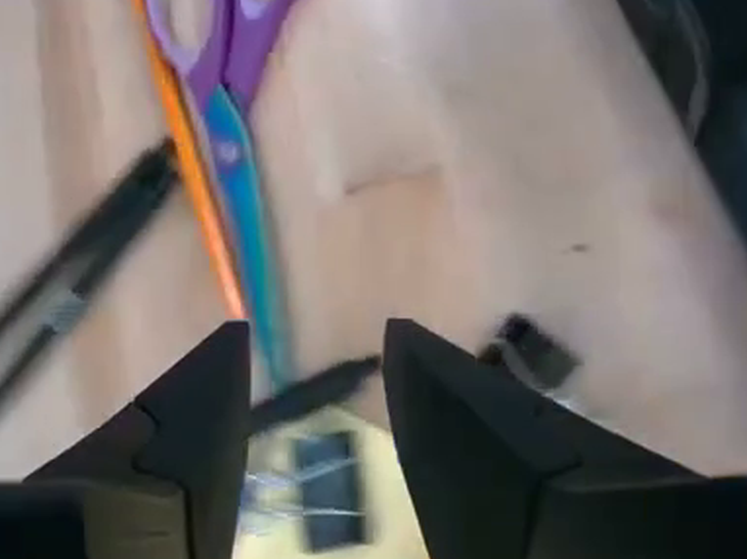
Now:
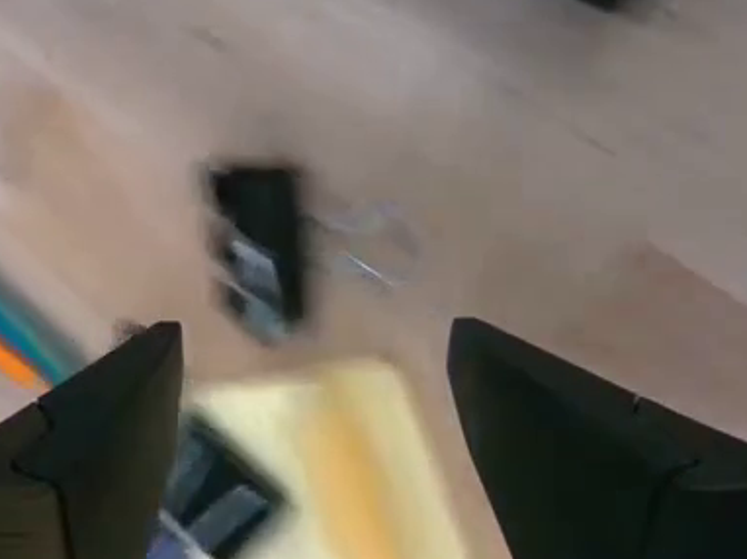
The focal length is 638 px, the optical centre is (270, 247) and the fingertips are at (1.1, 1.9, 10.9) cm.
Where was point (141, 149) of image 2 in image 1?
[472, 262]
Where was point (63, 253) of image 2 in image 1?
[344, 264]
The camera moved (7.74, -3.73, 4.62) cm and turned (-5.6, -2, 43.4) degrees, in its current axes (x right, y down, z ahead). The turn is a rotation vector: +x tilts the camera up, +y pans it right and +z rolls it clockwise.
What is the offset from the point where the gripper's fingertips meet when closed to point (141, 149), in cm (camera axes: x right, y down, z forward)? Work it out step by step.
Match in image 1: (472, 262)
Lens distortion: small
With the camera's turn undone = (472, 262) rotated by (5.6, 2, -43.4) degrees = (429, 50)
Parallax in x = 429 - 141 = 288 px
Pixels from centre = 429 - 270 = 159 px
Depth = (focal length * move right - pixels from centre * move ahead) / parallax = (638 * 7.74 - 159 * 4.62) / 288 = (4938.12 - 734.58) / 288 = 4203.54 / 288 = 14.6 cm
Right of the camera = (x - centre x) * depth / focal length = (141 - 270) * 14.6 / 638 = -3.0 cm
Down from the camera = (y - centre y) * depth / focal length = (149 - 247) * 14.6 / 638 = -2.2 cm
From the fingertips = (right, down, depth) - fingertips = (-3.0, -2.2, 14.6) - (1.1, 1.9, 10.9) = (-4.1, -4.1, 3.7) cm
Between the fingers? no
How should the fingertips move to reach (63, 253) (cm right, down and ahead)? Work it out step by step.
Match in image 1: (344, 264)
Lens distortion: small
With the camera's turn undone = (344, 264) rotated by (5.6, 2, -43.4) degrees = (334, 143)
Parallax in x = 334 - 63 = 271 px
Pixels from centre = 334 - 270 = 64 px
Depth = (focal length * move right - pixels from centre * move ahead) / parallax = (638 * 7.74 - 64 * 4.62) / 271 = (4938.12 - 295.68) / 271 = 4642.44 / 271 = 17.1 cm
Right of the camera = (x - centre x) * depth / focal length = (63 - 270) * 17.1 / 638 = -5.5 cm
Down from the camera = (y - centre y) * depth / focal length = (253 - 247) * 17.1 / 638 = 0.2 cm
From the fingertips = (right, down, depth) - fingertips = (-5.5, 0.2, 17.1) - (1.1, 1.9, 10.9) = (-6.6, -1.7, 6.2) cm
Between the fingers? no
